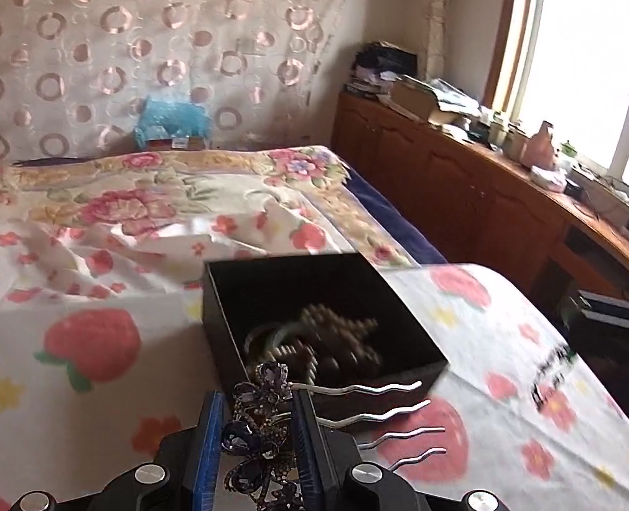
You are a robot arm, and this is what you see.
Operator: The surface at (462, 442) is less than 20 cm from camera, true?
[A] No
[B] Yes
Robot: A
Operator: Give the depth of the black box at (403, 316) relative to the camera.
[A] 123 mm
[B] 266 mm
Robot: B
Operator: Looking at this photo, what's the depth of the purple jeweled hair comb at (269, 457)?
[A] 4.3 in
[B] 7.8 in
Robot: A
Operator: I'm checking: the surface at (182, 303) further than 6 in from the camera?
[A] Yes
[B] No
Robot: A
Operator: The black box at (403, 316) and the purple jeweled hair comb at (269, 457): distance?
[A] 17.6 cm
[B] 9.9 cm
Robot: A
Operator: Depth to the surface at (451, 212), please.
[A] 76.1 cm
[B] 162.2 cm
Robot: B
